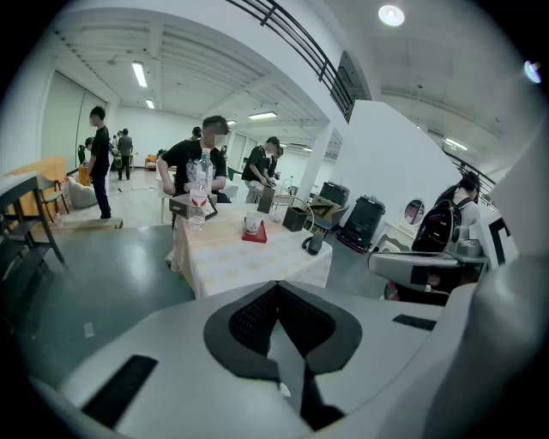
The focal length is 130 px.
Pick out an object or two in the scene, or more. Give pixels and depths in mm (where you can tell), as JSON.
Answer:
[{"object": "water bottle", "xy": [198, 203]}, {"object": "cup", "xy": [253, 224], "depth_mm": 520}]

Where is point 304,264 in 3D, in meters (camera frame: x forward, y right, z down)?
(0.462, 0.106, 0.171)

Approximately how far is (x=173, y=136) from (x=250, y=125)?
297.0cm

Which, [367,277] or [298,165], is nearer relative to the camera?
[367,277]

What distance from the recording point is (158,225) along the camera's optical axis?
58.68 inches

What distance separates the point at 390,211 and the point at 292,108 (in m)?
3.390

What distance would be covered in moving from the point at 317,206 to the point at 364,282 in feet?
4.561

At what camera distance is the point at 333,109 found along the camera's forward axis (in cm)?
220.7

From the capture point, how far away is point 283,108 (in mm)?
2803

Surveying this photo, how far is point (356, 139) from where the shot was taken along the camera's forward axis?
270.6 centimetres

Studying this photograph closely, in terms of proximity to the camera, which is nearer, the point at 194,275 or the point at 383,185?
the point at 194,275

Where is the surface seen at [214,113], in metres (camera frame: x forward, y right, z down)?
(3.612, -2.194, -3.763)

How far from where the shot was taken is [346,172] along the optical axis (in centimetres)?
294.4

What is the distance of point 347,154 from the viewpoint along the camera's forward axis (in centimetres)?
290.6

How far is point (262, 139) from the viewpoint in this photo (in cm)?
508.9

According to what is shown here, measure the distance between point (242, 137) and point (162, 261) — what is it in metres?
5.556

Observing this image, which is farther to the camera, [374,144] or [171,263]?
[374,144]

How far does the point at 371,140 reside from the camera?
2441mm
